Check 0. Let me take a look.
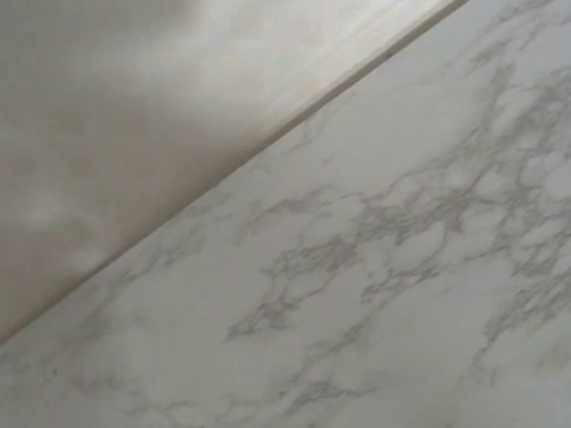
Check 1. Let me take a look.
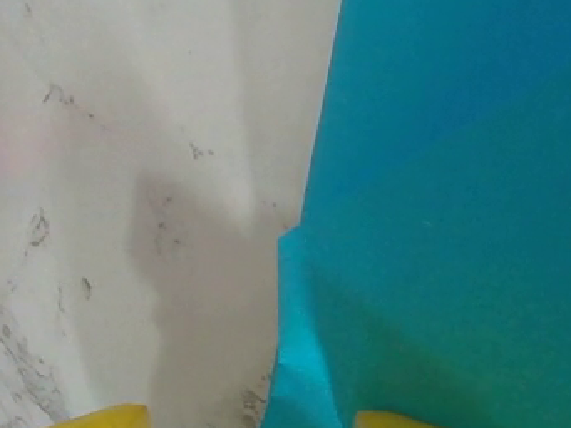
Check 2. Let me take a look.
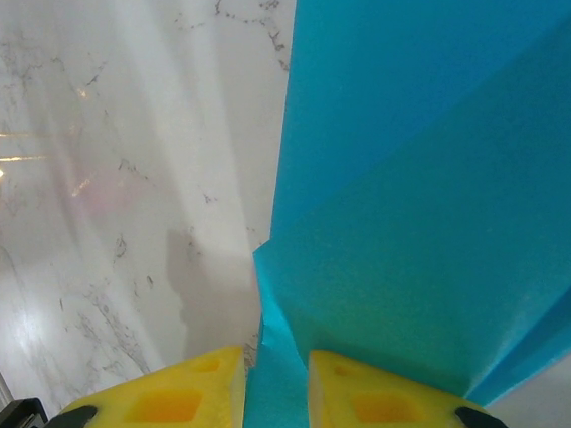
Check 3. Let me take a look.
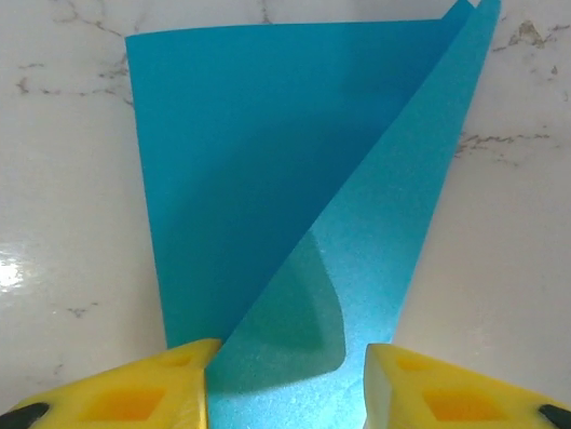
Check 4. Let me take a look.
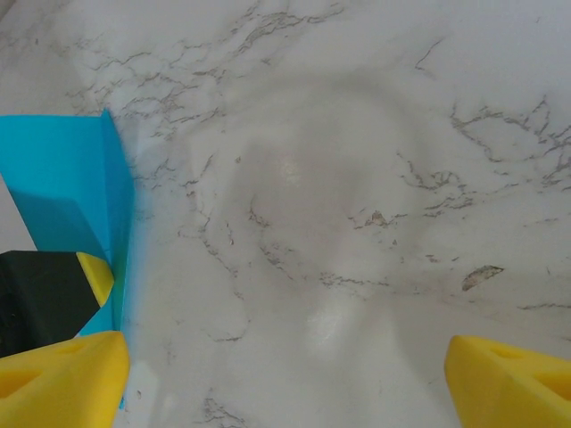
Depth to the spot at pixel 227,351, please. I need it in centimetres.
about 17.9 cm
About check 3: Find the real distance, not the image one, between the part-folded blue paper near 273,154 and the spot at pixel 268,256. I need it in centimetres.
about 2.3 cm
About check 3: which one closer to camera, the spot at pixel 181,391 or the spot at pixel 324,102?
the spot at pixel 181,391
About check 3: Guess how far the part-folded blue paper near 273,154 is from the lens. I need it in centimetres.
about 9.6 cm
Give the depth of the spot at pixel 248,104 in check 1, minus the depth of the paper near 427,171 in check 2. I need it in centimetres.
4.3 cm
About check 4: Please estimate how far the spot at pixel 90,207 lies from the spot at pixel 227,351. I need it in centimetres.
about 15.4 cm
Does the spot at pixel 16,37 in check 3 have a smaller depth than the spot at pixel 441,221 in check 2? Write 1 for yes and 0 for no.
0
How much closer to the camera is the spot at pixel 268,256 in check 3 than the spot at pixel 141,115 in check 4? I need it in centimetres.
14.9 cm
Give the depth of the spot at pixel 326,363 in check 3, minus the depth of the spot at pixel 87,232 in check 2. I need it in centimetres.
-10.1 cm
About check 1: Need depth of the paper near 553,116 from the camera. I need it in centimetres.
about 6.7 cm
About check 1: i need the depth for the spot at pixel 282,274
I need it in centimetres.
about 10.0 cm
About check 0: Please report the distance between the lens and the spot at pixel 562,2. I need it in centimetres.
about 38.9 cm
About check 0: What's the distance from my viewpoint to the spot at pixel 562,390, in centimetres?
about 25.8 cm
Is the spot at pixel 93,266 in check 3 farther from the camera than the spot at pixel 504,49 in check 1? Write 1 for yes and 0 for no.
1
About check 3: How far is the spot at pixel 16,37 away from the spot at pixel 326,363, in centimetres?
about 9.7 cm
